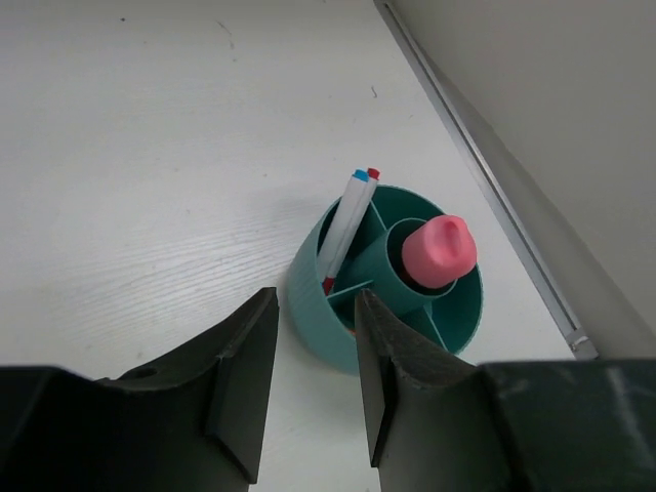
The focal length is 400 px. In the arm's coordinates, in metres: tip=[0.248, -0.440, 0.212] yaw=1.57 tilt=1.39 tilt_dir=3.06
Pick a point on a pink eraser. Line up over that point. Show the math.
Pink eraser: pixel (438, 253)
Spot straight below the gripper: (224, 383)
Error right in the image ~ 0.099 m
Error up in the image ~ 0.060 m
Image right, in the arm's axes = (cos(yaw), sin(yaw)) = (cos(1.57), sin(1.57)) = (0.001, 1.000)
Image up, in the arm's axes = (-sin(yaw), cos(yaw)) = (-1.000, 0.001)
Move = error right * image right + error up * image up = 0.099 * (0.001, 1.000) + 0.060 * (-1.000, 0.001) = (-0.060, 0.099) m
Target = tip + move = (0.248, -0.440) + (-0.060, 0.099) = (0.188, -0.341) m
Distance to move = sqrt((-0.060)**2 + 0.099**2) = 0.116 m
Lined up already (within 0.02 m)? 0.116 >= 0.02, so no
